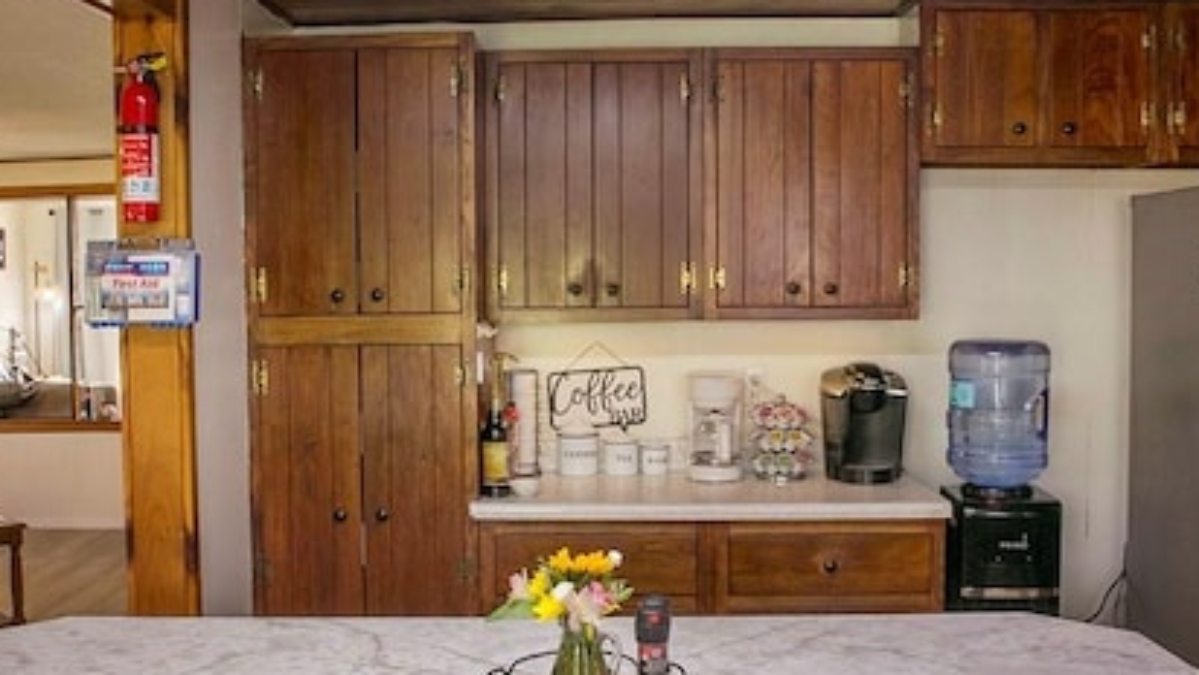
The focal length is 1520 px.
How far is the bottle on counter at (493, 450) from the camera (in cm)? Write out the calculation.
Edge pixels: (491, 393), (492, 495)
True size ≈ 28.4 cm
Size in pixels = √((492 − 491)² + (495 − 393)²) = 102 px
Distance from the camera = focal length × true size ÷ size in pixels = 1520 × 28.4 ÷ 102 = 423.2 cm
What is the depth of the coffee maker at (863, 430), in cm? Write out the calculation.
Edge pixels: (863, 362), (863, 484)
True size ≈ 35.0 cm
Size in pixels = 484 − 362 = 122 px
Distance from the camera = focal length × true size ÷ size in pixels = 1520 × 35.0 ÷ 122 = 436.1 cm
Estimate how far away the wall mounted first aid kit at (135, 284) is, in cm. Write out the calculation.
Edge pixels: (83, 284), (201, 284)
True size ≈ 26.6 cm
Size in pixels = 201 − 83 = 118 px
Distance from the camera = focal length × true size ÷ size in pixels = 1520 × 26.6 ÷ 118 = 342.6 cm
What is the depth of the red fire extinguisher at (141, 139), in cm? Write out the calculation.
Edge pixels: (139, 56), (138, 224)
True size ≈ 38.2 cm
Size in pixels = √((139 − 138)² + (224 − 56)²) = 168 px
Distance from the camera = focal length × true size ÷ size in pixels = 1520 × 38.2 ÷ 168 = 345.6 cm
